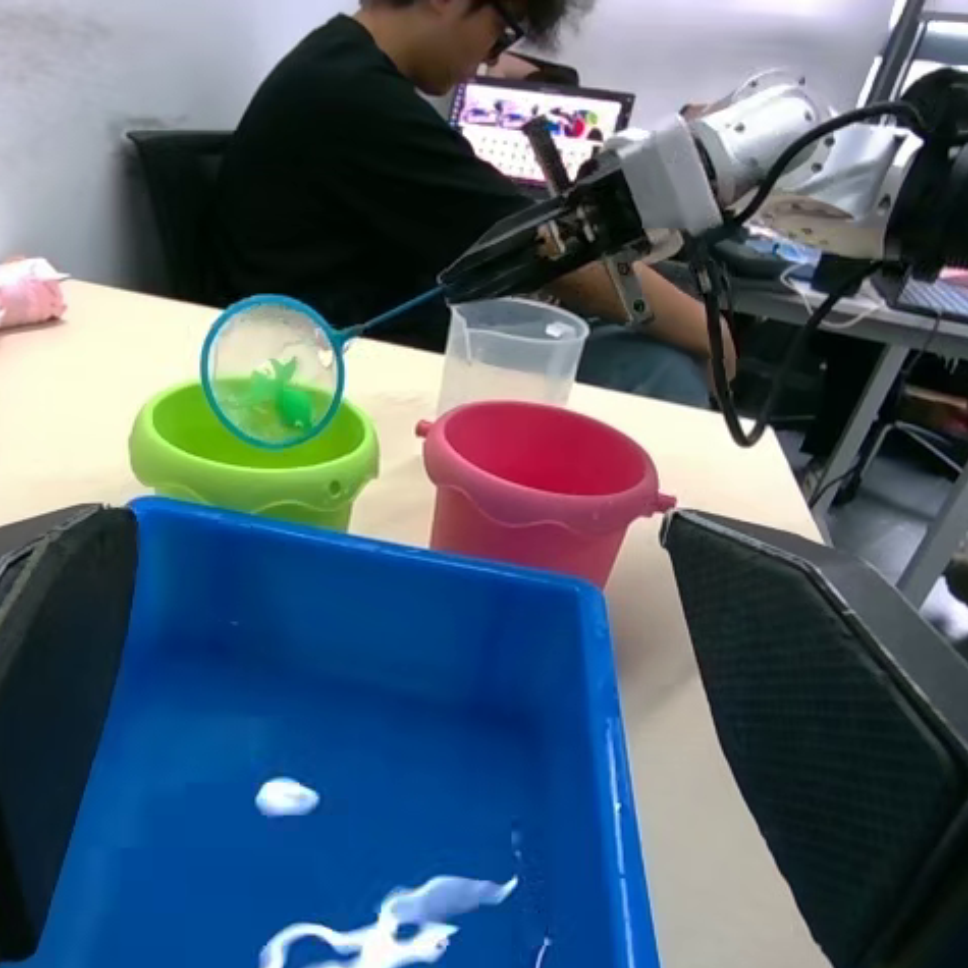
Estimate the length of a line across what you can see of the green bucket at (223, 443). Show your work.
True span ≈ 11.4 cm
Edges: (134, 426), (376, 473)
Span in the image = sqrt((376 - 134)^2 + (473 - 426)^2) = 247 px
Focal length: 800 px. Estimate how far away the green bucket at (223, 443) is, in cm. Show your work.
Depth = focal length * true span / span in the image = 800 * 11.4 / 247 = 36.9 cm
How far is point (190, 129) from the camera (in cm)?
114.8
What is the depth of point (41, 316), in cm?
73.0
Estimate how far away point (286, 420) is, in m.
0.385
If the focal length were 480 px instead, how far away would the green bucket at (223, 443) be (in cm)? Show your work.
Depth = focal length * true span / span in the image = 480 * 11.4 / 247 = 22.2 cm
